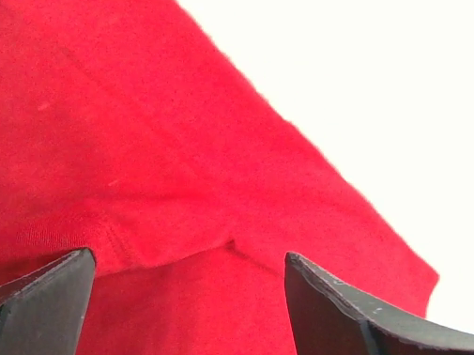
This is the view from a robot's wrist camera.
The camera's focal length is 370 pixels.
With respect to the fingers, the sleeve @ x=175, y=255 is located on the left.
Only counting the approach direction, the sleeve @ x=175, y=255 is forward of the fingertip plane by 4.6 cm.
